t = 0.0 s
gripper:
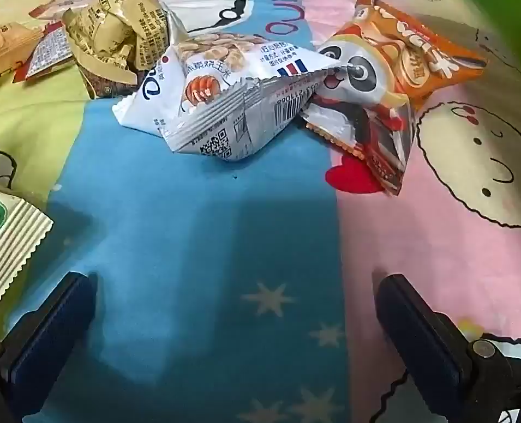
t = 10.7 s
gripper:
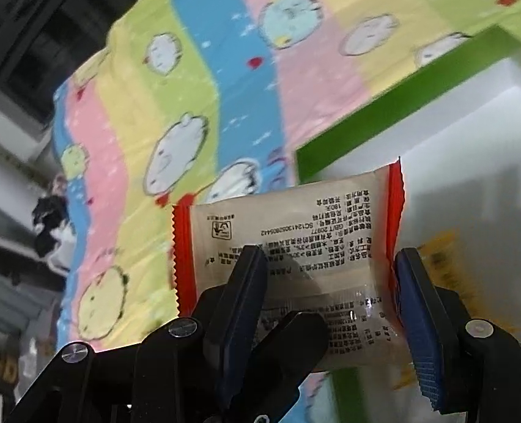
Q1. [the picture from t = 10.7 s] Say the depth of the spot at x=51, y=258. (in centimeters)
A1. 84 cm

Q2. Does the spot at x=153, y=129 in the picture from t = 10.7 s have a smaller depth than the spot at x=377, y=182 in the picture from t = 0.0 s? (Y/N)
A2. N

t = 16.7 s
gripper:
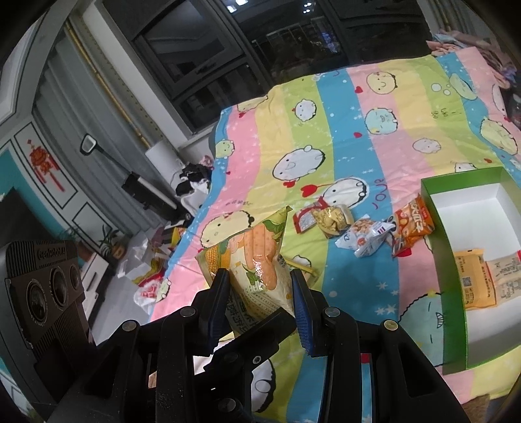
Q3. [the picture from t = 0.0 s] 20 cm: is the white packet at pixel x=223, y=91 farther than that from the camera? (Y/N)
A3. N

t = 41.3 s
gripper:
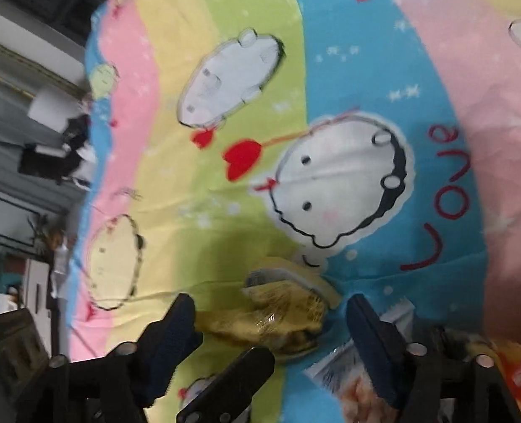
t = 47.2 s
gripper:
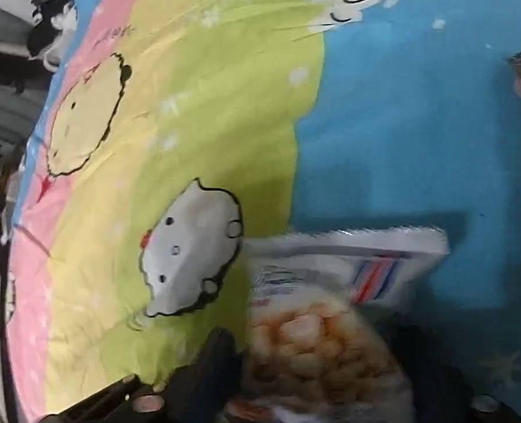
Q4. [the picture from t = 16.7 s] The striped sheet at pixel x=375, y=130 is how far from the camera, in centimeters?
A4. 48 cm

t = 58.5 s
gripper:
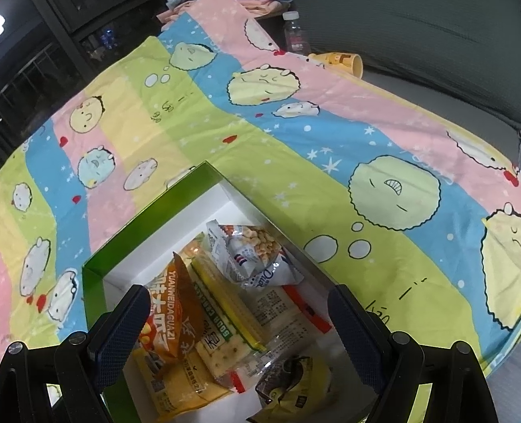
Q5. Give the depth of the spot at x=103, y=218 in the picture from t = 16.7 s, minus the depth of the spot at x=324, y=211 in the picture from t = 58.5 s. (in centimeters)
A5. 158 cm

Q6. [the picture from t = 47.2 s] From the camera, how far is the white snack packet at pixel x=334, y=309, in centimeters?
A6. 9 cm

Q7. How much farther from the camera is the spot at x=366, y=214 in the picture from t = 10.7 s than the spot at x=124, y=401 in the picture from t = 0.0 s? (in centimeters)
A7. 4 cm

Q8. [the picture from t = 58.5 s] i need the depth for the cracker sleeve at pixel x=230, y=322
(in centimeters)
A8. 18 cm

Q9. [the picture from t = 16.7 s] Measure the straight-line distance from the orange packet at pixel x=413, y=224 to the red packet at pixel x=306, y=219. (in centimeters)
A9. 20 cm

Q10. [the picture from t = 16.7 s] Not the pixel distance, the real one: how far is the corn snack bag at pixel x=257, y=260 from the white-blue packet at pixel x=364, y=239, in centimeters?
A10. 21 cm

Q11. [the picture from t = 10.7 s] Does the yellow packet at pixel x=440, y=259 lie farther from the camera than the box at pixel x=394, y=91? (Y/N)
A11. N

